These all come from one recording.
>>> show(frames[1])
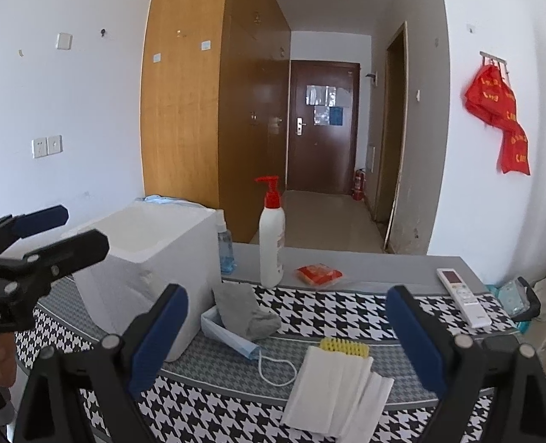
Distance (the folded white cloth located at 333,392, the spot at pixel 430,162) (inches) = 59
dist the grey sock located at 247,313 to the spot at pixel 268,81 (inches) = 100
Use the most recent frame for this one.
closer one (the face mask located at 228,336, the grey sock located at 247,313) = face mask
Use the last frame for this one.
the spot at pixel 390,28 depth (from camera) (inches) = 77
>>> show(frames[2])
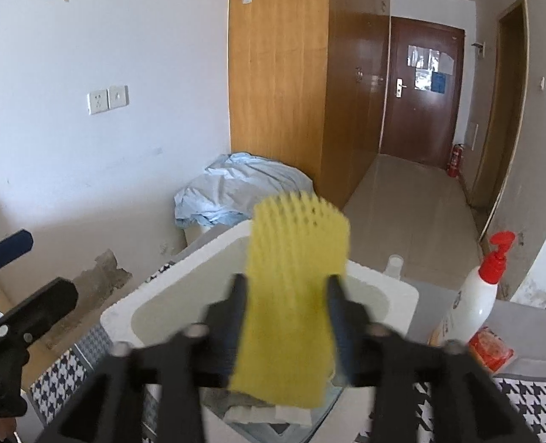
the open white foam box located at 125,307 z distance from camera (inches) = 6
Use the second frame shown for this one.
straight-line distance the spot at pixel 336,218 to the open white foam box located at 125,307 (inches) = 6
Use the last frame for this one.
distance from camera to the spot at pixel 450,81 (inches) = 95
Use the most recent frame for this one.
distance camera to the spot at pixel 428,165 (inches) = 123
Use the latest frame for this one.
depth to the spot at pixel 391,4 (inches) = 89
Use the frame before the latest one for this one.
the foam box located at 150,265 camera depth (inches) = 10
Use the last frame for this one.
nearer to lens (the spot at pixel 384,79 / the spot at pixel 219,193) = spot at pixel 219,193
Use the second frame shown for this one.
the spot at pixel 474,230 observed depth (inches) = 70
